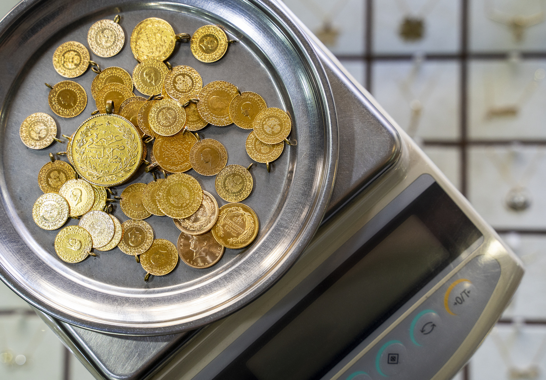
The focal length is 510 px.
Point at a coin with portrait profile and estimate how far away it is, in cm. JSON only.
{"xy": [199, 250], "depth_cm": 23.8}
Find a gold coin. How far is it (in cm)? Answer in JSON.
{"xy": [106, 150], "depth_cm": 23.4}
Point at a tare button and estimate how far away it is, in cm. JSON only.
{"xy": [459, 296], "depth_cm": 26.5}
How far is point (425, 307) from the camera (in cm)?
26.4
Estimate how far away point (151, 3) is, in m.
0.25
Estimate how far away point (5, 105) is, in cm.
24.5
